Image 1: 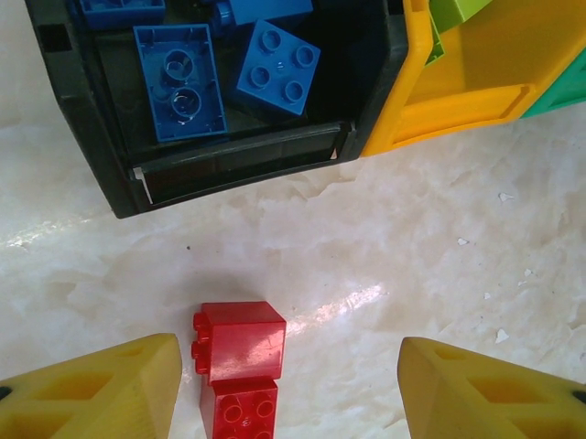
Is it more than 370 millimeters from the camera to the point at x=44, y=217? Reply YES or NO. NO
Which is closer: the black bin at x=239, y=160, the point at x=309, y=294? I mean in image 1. black bin at x=239, y=160
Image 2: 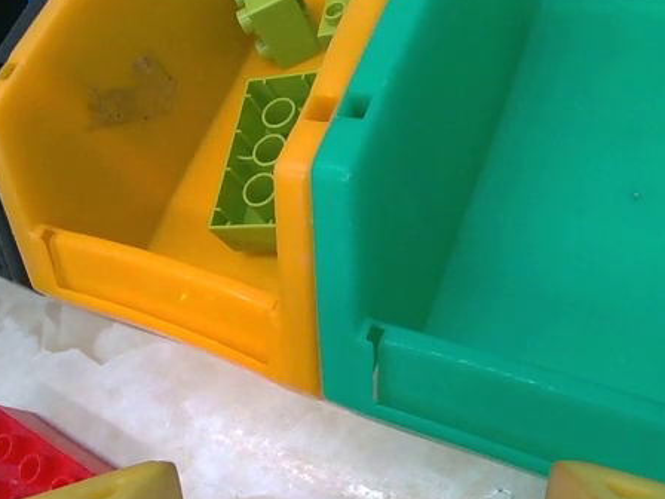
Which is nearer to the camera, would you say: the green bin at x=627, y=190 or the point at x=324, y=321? point at x=324, y=321
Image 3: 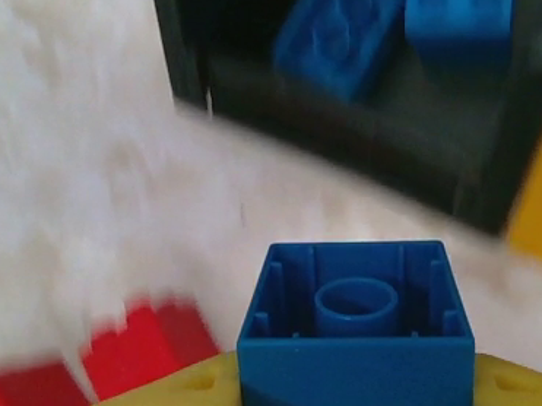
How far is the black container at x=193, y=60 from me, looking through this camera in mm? 185
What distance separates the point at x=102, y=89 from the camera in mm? 258
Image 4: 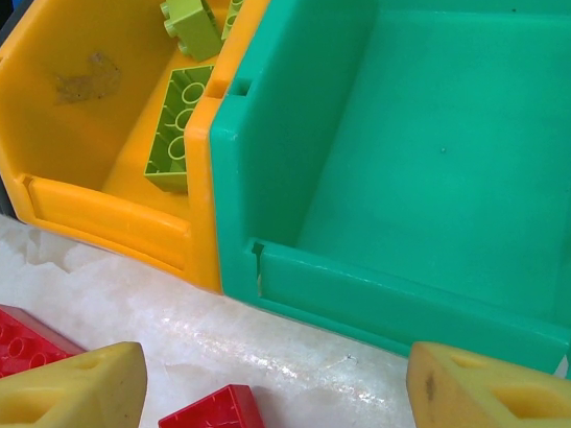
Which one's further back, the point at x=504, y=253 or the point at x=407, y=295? point at x=504, y=253
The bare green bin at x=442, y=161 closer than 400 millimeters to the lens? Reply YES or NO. YES
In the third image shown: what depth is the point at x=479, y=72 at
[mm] 195
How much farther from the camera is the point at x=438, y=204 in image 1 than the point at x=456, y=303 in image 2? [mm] 75
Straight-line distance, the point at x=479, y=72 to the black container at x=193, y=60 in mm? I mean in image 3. 99
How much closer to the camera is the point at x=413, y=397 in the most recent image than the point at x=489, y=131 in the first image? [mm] 170
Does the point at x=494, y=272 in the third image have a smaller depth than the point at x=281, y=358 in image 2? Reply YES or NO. NO
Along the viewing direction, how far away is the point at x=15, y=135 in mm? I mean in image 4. 178
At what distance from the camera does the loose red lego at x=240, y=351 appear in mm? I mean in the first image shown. 177
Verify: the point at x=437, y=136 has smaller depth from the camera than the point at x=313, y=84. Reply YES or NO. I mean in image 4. NO
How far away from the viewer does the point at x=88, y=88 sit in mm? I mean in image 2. 203
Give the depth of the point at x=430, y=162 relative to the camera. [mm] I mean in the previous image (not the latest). 159
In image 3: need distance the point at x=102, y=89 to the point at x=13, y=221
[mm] 70
